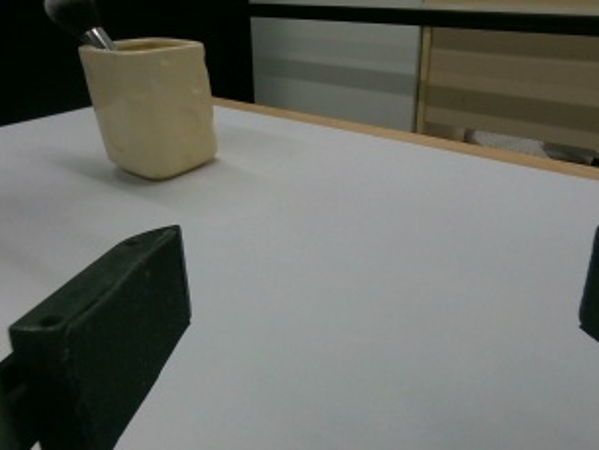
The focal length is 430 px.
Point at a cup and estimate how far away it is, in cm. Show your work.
Pixel: (149, 87)
Opposite edges: (97, 117), (211, 96)
Apparent span = sqrt((211 - 97)^2 + (117 - 96)^2) = 116 px
True span ≈ 9.8 cm
Distance = focal length * true span / apparent span = 430 * 9.8 / 116 = 36.3 cm
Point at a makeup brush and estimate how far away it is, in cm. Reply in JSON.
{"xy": [67, 2], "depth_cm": 33.1}
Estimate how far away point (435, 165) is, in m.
0.416
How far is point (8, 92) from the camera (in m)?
0.958
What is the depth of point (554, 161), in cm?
47.9
